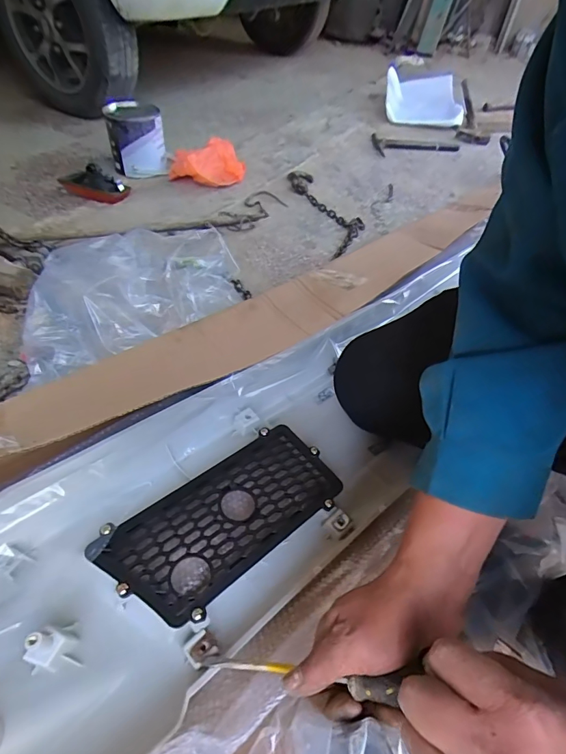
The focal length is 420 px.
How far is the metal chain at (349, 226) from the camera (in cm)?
111.1
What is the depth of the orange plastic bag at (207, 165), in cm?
117.2
